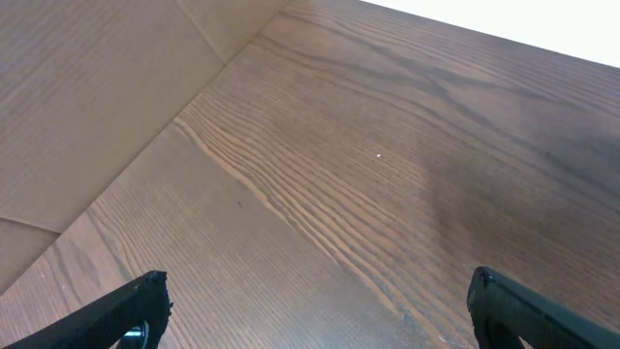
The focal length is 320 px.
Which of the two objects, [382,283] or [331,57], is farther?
[331,57]

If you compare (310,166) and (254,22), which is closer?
(310,166)

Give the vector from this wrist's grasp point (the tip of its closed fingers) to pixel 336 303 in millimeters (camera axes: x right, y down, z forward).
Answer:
(26, 96, 223)

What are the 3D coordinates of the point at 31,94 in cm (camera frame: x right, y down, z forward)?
(-34.6, -10.0, 38.5)

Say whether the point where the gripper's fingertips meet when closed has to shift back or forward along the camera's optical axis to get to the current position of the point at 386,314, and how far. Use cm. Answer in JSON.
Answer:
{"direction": "forward", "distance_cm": 20.5}

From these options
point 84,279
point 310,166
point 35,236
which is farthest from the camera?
point 35,236

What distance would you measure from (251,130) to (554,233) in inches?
14.80

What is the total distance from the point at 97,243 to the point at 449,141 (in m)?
0.497

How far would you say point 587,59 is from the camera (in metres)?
0.355

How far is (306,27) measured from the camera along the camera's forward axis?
1.739 ft

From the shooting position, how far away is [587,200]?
0.293 metres

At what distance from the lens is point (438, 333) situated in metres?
0.281

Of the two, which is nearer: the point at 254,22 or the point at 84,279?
the point at 84,279

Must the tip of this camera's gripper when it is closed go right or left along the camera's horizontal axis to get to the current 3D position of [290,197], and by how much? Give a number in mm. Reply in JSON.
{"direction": "left", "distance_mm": 26}

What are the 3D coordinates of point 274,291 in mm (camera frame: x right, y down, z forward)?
(-40, 126, 342)

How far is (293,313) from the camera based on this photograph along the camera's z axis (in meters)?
0.326

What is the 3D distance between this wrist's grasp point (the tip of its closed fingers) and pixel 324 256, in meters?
0.254

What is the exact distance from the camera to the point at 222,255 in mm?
381

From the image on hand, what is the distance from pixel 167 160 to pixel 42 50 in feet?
0.642

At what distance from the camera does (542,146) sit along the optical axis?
1.073ft

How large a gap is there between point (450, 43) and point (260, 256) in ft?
1.229

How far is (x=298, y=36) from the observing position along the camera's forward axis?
0.527 metres

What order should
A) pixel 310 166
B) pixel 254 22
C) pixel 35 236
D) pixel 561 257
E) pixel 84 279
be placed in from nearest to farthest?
pixel 561 257
pixel 310 166
pixel 84 279
pixel 35 236
pixel 254 22

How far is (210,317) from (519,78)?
1.489 feet

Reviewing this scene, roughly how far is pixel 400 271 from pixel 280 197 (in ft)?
0.544

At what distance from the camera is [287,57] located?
509 millimetres

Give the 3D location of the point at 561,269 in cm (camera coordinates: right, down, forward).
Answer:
(22.1, 8.4, 27.5)
